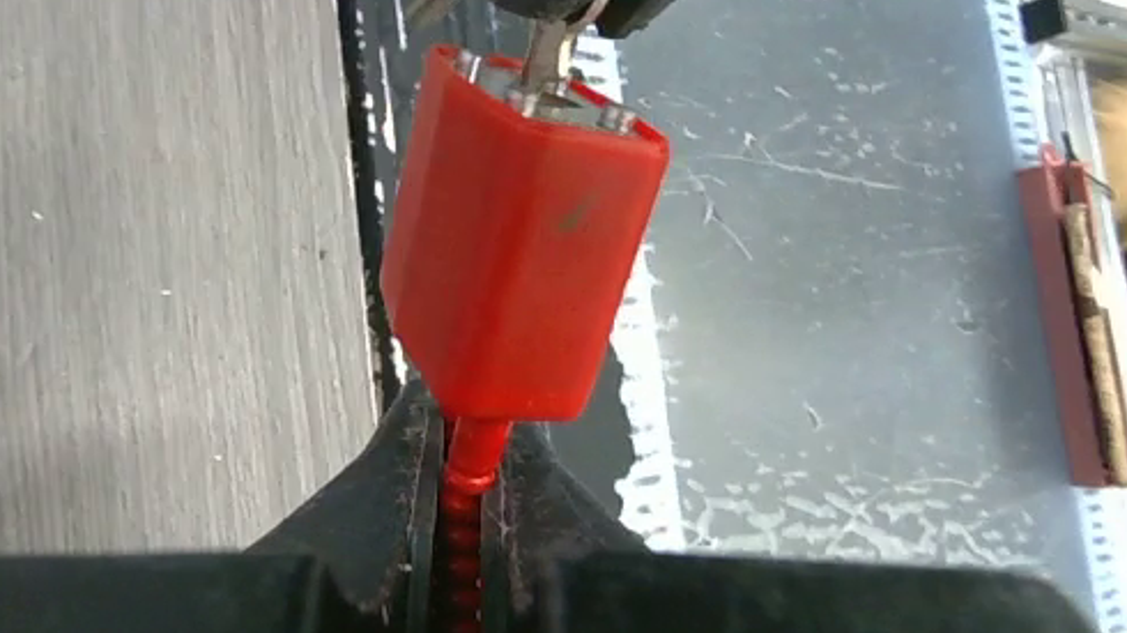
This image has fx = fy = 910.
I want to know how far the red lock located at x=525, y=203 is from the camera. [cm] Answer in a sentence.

The red lock located at x=525, y=203 sits 8.2 cm from the camera.

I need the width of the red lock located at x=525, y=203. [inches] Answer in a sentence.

A gripper closing on the red lock located at x=525, y=203 needs an opening of about 1.0 in.

